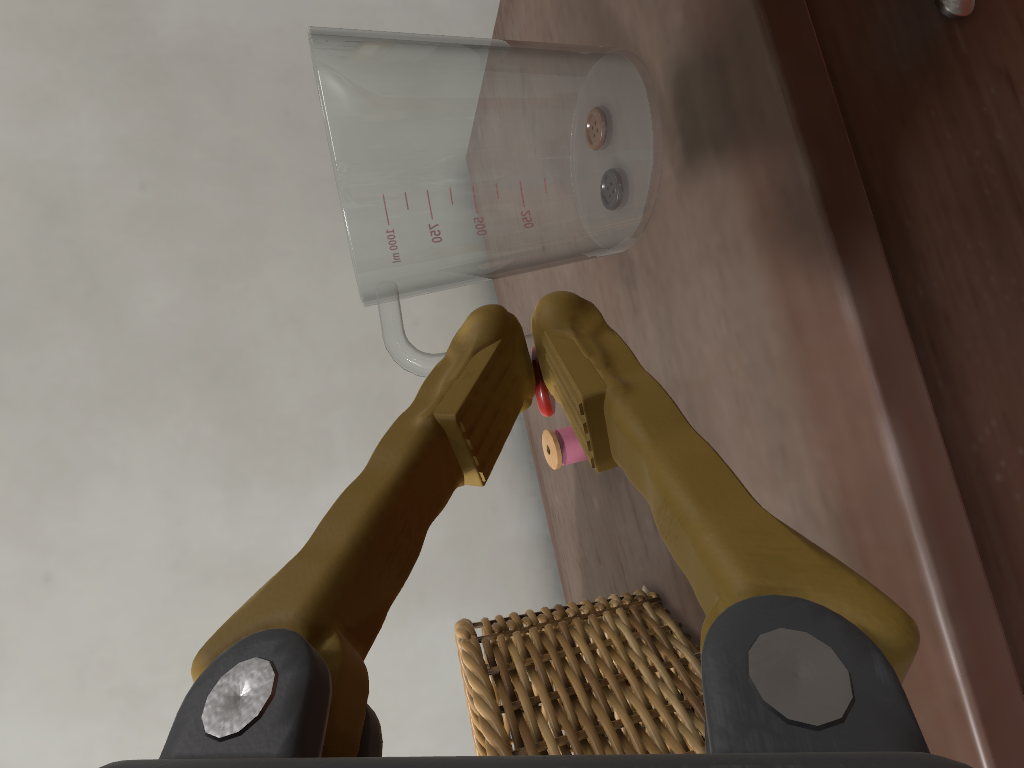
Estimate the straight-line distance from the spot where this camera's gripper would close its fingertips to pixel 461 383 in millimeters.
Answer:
34

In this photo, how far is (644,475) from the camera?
0.088m

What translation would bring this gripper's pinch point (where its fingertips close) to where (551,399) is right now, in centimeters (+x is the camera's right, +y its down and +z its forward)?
(0.5, 1.5, 0.5)

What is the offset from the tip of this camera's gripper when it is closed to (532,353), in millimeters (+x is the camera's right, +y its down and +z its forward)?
(0, 3, 2)

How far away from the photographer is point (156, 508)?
48.1 cm

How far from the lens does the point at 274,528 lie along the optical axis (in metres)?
0.501

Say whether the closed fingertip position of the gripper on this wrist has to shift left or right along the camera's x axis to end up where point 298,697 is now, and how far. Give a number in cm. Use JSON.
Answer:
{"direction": "left", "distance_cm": 3.2}

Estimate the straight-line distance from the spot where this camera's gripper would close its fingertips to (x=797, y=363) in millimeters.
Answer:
106

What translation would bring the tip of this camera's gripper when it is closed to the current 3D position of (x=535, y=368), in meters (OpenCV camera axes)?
(0.000, 0.007, -0.001)

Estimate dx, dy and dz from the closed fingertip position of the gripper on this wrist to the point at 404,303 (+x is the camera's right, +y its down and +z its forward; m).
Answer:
(-0.128, -0.080, 0.431)

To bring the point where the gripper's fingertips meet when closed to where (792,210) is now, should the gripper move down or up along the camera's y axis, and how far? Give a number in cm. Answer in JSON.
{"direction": "up", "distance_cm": 4.8}

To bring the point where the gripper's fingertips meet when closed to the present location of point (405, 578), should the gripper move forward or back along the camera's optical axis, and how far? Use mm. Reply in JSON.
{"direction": "back", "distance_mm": 43}

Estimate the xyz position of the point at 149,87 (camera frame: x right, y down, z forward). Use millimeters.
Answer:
(-394, -322, 541)

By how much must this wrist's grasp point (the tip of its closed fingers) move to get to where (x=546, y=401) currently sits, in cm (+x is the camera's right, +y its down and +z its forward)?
(0.3, 1.6, 0.0)

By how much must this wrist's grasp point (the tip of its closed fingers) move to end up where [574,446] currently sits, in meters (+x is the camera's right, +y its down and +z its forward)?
(0.036, 0.053, 0.199)

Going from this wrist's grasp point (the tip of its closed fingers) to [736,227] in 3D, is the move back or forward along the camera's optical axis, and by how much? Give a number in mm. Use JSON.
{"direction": "forward", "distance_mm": 60}

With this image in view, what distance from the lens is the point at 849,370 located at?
0.524ft

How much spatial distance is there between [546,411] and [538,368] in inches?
0.50
